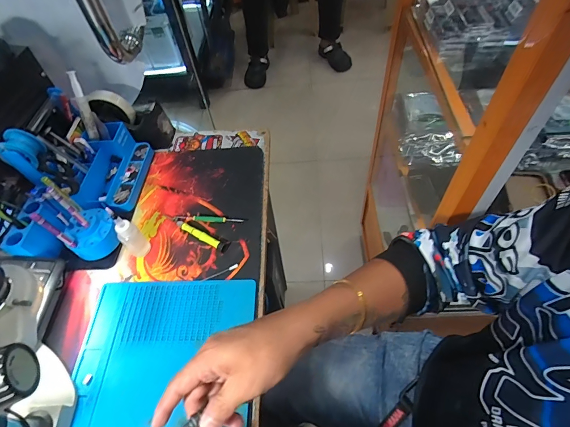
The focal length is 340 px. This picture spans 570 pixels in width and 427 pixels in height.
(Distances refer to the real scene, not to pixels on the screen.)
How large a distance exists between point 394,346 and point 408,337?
33 mm

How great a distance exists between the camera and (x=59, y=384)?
0.431 meters

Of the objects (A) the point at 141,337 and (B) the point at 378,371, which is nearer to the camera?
(A) the point at 141,337

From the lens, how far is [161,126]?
64.6cm

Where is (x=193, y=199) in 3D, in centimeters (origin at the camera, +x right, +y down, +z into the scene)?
(-15.8, -2.4, 59.7)

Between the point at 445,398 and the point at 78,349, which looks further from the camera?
the point at 78,349

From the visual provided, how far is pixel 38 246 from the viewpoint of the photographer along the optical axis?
0.523 metres

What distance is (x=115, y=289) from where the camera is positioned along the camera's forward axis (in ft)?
1.676

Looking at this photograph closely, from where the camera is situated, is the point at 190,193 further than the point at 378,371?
Yes

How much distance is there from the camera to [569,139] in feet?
2.485

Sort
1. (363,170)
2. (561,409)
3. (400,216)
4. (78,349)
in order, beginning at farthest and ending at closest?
(363,170) > (400,216) > (78,349) > (561,409)

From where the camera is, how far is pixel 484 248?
13.81 inches

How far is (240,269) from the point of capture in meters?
0.513

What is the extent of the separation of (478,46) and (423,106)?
21.7 cm

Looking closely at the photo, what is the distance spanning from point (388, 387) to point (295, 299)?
2.245 ft

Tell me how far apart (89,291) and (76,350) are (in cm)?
8.5

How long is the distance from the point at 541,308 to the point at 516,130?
0.618 feet

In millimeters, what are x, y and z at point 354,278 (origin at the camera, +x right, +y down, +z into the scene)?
(76, 71, 377)

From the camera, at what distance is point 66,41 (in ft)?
2.053

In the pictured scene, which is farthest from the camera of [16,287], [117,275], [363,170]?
[363,170]

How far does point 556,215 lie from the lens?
0.294 meters

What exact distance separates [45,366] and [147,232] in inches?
8.78

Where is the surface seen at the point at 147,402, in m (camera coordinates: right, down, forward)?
(-0.170, 0.235, 0.427)
